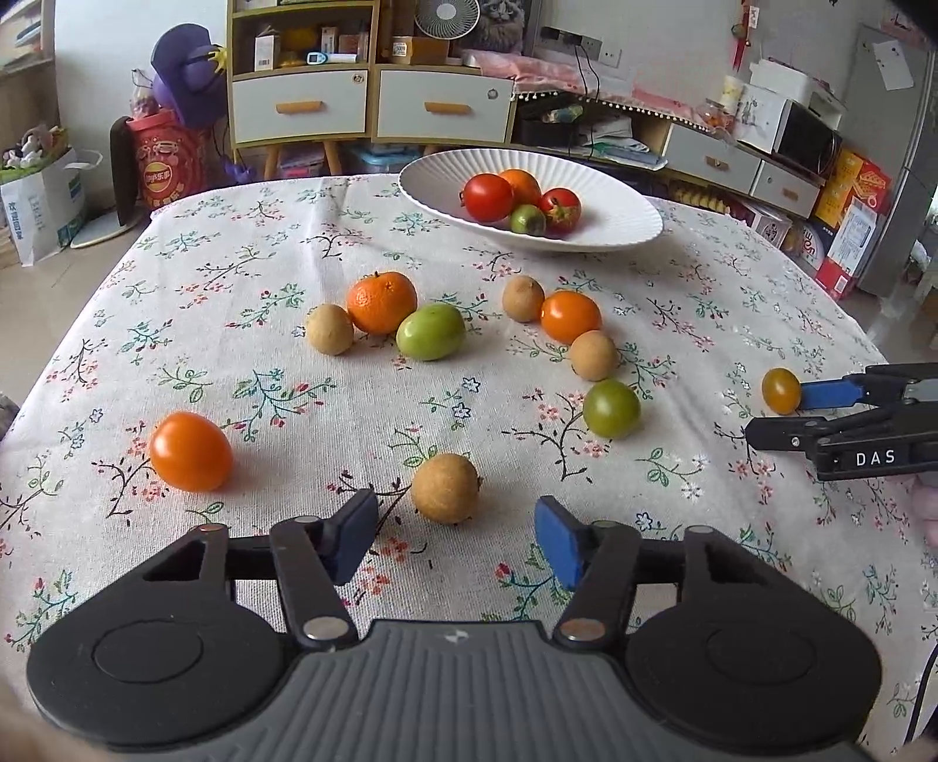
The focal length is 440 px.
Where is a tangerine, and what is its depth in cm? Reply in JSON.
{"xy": [381, 301], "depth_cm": 21.5}
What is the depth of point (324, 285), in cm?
26.3
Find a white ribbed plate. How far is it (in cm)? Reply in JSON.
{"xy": [615, 228], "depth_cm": 31.2}
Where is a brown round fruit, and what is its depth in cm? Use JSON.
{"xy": [445, 487], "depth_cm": 15.1}
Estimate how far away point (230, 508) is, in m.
0.155
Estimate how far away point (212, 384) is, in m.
0.197
